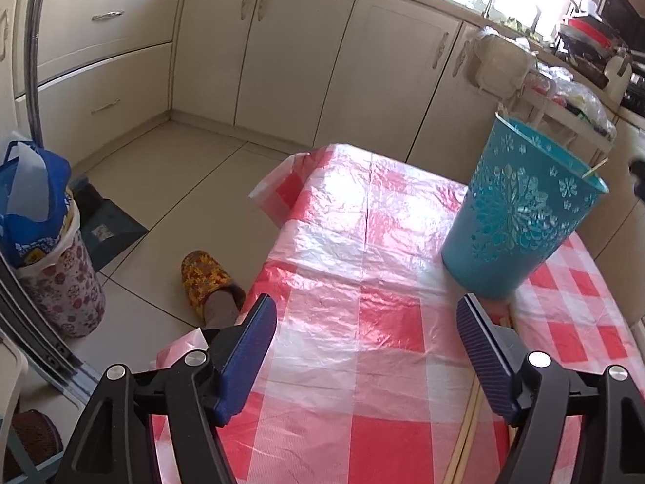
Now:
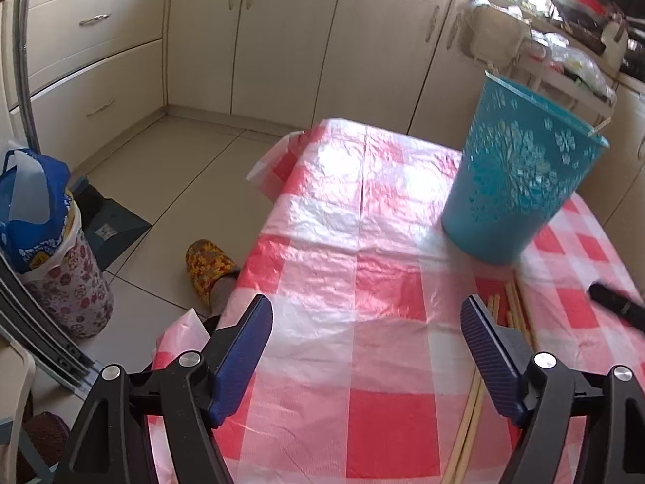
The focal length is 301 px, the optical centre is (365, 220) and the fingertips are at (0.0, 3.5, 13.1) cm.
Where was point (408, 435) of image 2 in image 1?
[405, 459]
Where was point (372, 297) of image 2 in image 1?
[374, 328]
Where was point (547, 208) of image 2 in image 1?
[545, 248]
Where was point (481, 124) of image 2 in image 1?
[487, 165]
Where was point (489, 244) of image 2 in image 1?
[487, 280]
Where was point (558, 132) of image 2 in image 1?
[562, 179]
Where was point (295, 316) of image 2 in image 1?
[302, 344]
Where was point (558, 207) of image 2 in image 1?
[555, 247]
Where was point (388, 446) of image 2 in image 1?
[387, 469]
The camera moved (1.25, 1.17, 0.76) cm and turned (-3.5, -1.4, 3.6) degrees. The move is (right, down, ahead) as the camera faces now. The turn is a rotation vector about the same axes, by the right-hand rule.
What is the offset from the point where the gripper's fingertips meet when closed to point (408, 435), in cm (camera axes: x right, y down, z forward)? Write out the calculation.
Match in image 1: (405, 459)
Lens distortion: too large to triangulate
Estimated depth ~ 14.2 cm
Right of the camera ~ 2.5 cm
Down from the camera ~ 12.7 cm
From the fingertips = (right, down, depth) - fingertips = (2.5, 12.7, 14.2) - (0.0, 3.5, 13.1) = (2.5, 9.2, 1.1) cm
Between the fingers? no
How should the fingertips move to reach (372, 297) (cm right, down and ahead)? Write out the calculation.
Match in image 1: (374, 328)
Lens distortion: too large to triangulate
Estimated depth ~ 21.8 cm
Right of the camera = (x - centre x) * depth / focal length = (372 - 365) * 21.8 / 301 = 0.5 cm
Down from the camera = (y - centre y) * depth / focal length = (297 - 220) * 21.8 / 301 = 5.6 cm
From the fingertips = (right, down, depth) - fingertips = (0.5, 5.6, 21.8) - (0.0, 3.5, 13.1) = (0.5, 2.1, 8.7) cm
Between the fingers? no
